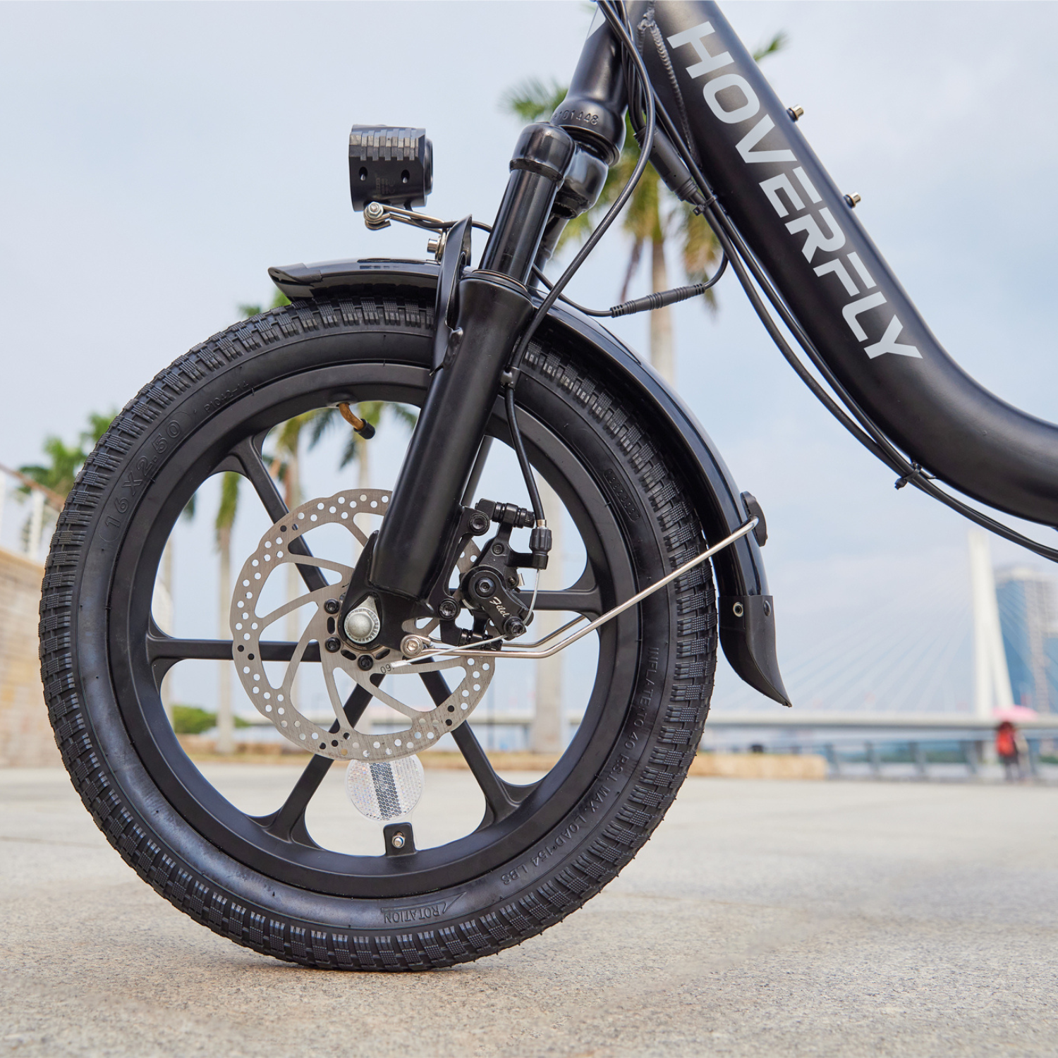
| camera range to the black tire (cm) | 85.4 |
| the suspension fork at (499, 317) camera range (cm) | 86.8 |
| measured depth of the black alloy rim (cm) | 87.2 |
